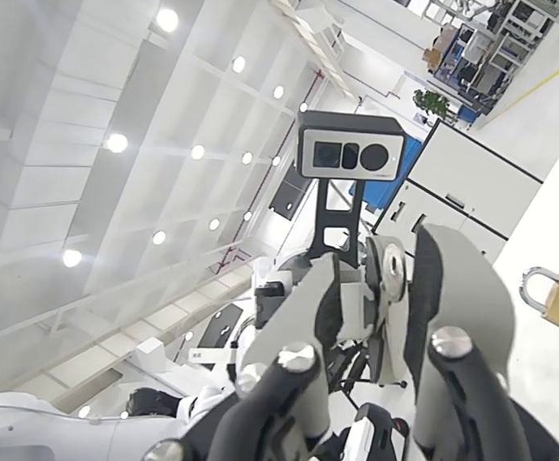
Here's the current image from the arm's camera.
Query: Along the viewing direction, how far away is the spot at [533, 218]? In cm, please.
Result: Around 50.0 centimetres
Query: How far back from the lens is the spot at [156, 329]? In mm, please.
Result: Around 5854 millimetres
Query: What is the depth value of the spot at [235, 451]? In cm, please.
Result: Around 6.6 centimetres
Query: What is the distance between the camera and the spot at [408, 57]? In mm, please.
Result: Around 4985 millimetres
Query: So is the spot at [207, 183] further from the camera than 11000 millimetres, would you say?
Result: No
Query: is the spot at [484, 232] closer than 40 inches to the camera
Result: No
